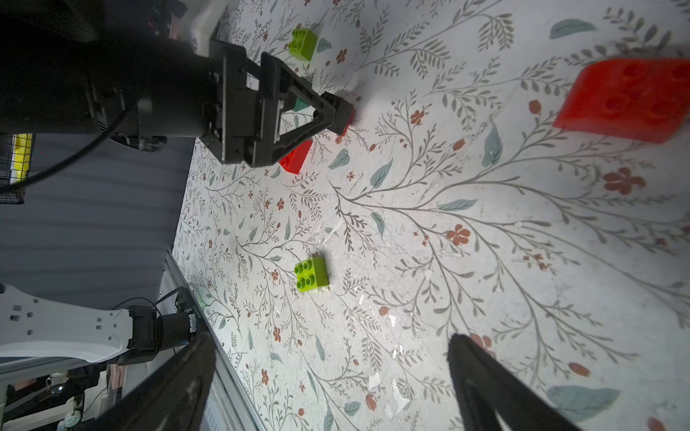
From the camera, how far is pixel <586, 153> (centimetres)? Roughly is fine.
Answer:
That's 15 centimetres.
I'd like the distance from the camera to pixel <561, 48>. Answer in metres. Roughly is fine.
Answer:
I'd estimate 0.16 metres.
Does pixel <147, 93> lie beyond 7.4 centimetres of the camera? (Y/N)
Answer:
Y.
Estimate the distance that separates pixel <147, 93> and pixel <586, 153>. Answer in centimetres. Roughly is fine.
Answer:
Approximately 27 centimetres.
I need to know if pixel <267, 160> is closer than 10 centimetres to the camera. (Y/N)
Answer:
N.
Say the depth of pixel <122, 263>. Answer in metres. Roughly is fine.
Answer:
Its depth is about 0.66 metres.
